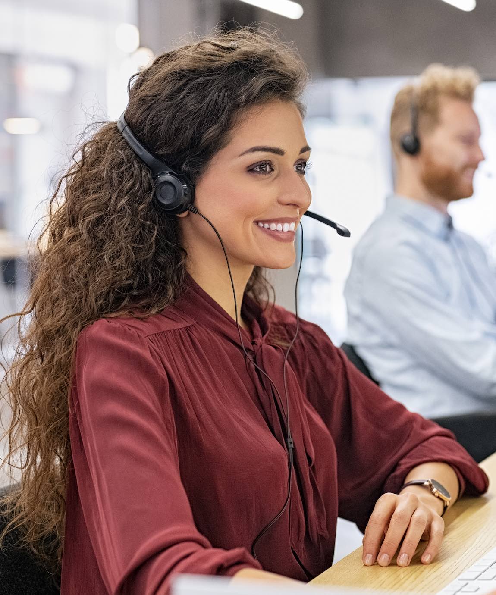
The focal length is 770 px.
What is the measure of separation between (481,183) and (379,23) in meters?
0.89

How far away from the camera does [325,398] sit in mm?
1353

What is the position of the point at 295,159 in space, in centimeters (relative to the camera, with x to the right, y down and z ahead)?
(7, -21, 120)

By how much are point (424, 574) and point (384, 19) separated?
2933 mm

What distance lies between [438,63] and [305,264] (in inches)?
42.6

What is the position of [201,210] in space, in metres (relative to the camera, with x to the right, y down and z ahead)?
(-0.07, -0.13, 1.16)

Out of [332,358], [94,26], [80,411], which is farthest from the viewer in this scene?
[94,26]

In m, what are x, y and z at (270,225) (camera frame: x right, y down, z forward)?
(0.03, -0.11, 1.18)

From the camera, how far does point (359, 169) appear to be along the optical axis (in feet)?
12.5

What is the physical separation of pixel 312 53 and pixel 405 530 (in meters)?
2.66

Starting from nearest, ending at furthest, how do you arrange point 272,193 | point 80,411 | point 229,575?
point 229,575, point 80,411, point 272,193

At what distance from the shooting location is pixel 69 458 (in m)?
1.08

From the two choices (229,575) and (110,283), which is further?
(110,283)

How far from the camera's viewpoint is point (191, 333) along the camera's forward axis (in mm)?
1100

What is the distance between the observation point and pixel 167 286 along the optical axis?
1127 mm

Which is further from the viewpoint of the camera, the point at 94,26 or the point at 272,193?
the point at 94,26

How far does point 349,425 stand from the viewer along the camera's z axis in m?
1.36

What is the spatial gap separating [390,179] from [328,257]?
0.50 m

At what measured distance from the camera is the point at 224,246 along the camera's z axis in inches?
45.7

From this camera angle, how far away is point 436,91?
8.89 ft

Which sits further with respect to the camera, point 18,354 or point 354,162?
point 354,162

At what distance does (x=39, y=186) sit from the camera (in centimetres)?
332

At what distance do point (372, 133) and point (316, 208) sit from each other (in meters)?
0.51
